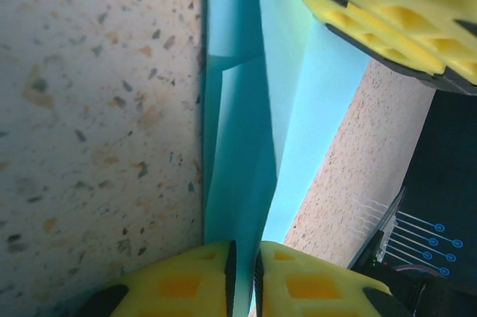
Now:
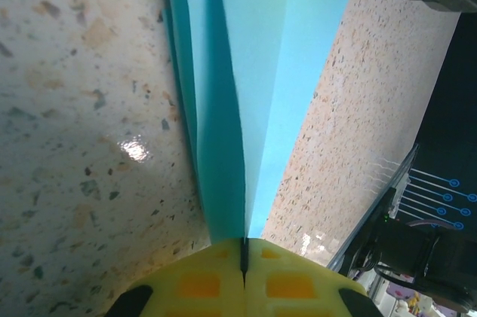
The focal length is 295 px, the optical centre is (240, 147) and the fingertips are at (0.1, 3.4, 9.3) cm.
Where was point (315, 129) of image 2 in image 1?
[314, 182]
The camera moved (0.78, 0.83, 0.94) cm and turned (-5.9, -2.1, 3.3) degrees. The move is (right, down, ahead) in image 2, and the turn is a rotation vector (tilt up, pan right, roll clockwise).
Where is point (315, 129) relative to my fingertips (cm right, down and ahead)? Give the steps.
Match in image 1: (314, 182)
Lens distortion: small
Corrected for the turn = (314, 182) rotated by (5.9, 2.1, -3.3) degrees = (326, 147)
Disparity in y = 147 - 129 = 18 px
Pixels from centre = 147 - 147 = 0 px
Depth = (focal length * move down - pixels from centre * move ahead) / disparity = (295 * 0.83 - 0 * 0.94) / 18 = (244.85 - 0) / 18 = 244.85 / 18 = 13.6 cm
Right of the camera = (x - centre x) * depth / focal length = (315 - 240) * 13.6 / 295 = 3.5 cm
Down from the camera = (y - centre y) * depth / focal length = (129 - 147) * 13.6 / 295 = -0.8 cm
Offset = (right, down, depth) - fingertips = (3.5, -0.8, 13.6) - (0.1, 3.4, 9.3) = (3.4, -4.2, 4.3) cm
Between the fingers? no
